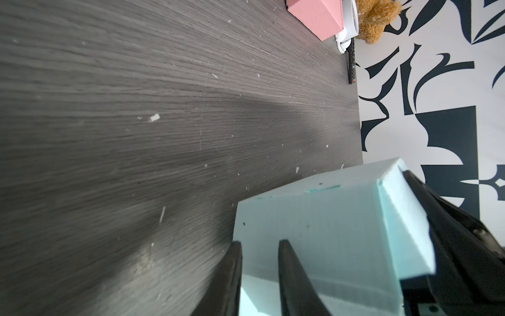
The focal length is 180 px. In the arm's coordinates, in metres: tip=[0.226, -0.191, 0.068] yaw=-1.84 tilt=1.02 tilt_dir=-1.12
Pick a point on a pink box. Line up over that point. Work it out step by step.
Pink box: at (319, 13)
Where the gripper would land: (199, 232)
Gap right in the image ≈ 0.172 m
Gap up in the image ≈ 0.271 m
Image right, in the arm's axes = (cos(yaw), sin(yaw)) = (cos(-1.84), sin(-1.84)) = (-0.266, -0.964)
Image up, in the arm's axes = (-sin(yaw), cos(yaw)) = (0.964, -0.266)
Move = gap right × image right + gap up × image up = 0.172 × (-0.266, -0.964) + 0.271 × (0.964, -0.266) = (0.215, -0.238) m
Goal = tip + move = (0.226, -0.191) + (0.215, -0.238) = (0.441, -0.429) m
Distance to move = √(0.215² + (-0.238)²) = 0.321 m
Lined up before moving (within 0.02 m)? 0.321 ≥ 0.02, so no
